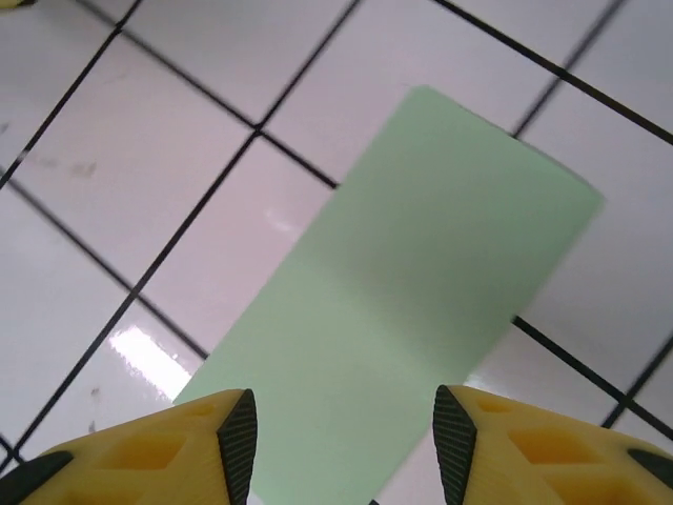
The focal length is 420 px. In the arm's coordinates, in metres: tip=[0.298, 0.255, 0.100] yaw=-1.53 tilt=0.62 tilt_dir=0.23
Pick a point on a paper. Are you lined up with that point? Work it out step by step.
Paper: at (421, 263)
Spot straight below the gripper: (372, 364)
Error right in the picture ≈ 0.023 m
Error up in the picture ≈ 0.044 m
Picture right, in the arm's axes = (cos(yaw), sin(yaw)) = (cos(-1.53), sin(-1.53)) = (0.041, -0.999)
Picture up, in the arm's axes = (-sin(yaw), cos(yaw)) = (0.999, 0.041)
Move = error right · picture right + error up · picture up = 0.023 · (0.041, -0.999) + 0.044 · (0.999, 0.041) = (0.045, -0.021) m
Target = tip + move = (0.298, 0.255) + (0.045, -0.021) = (0.343, 0.234) m
Distance to move = √(0.045² + (-0.021)²) = 0.050 m
Lined up (within 0.02 m)? 0.050 ≥ 0.02, so no
